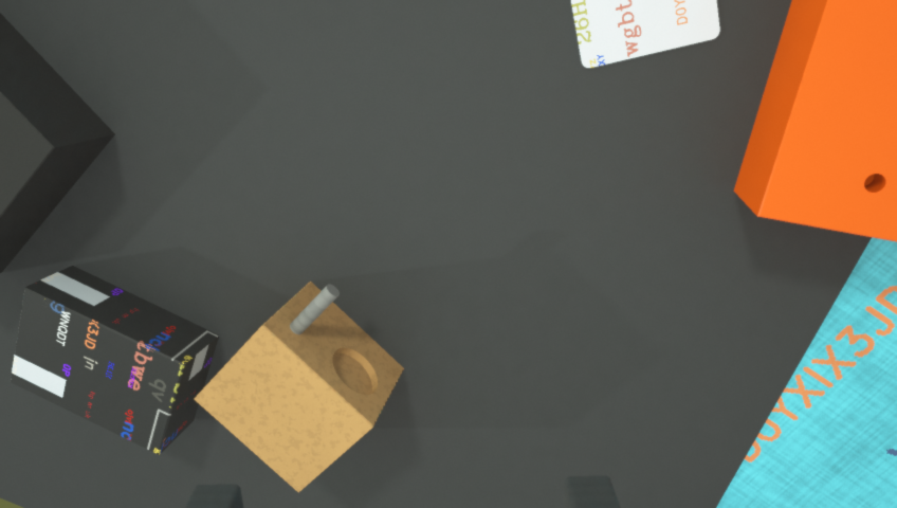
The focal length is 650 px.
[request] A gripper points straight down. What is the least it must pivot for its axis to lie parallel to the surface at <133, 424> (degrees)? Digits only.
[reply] 90
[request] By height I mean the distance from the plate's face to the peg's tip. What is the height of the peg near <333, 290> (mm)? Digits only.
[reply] 28
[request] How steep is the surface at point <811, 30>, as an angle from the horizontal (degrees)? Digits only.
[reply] 90
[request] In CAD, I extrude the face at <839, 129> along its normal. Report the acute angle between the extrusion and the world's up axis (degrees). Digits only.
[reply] 0
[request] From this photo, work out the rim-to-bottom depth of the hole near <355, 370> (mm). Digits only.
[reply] 4
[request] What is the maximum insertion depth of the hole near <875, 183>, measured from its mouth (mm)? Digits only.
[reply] 10
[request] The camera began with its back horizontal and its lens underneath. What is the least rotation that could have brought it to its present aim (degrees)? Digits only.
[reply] 22
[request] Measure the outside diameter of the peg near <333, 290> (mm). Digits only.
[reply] 7
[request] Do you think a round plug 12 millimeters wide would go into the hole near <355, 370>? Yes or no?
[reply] Yes
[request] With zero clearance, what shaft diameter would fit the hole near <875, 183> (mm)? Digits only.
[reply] 7
